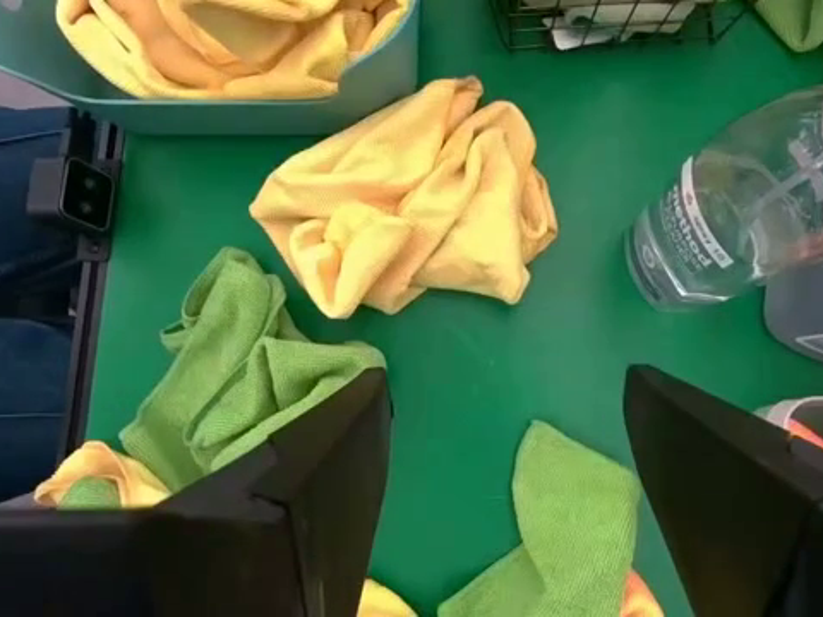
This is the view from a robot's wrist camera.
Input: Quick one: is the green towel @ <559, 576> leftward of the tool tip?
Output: No.
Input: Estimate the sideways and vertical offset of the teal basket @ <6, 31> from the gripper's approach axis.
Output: Left: 28.4 cm, up: 9.4 cm.
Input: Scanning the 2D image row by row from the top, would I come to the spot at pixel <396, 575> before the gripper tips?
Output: No.
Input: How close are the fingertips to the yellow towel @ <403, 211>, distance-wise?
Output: 25.5 cm.
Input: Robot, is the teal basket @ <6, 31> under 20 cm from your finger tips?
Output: No.
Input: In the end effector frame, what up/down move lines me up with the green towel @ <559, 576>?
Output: Down: 21.1 cm.
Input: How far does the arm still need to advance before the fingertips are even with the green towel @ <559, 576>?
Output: 15.7 cm.
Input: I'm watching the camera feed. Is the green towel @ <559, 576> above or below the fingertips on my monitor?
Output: Below.
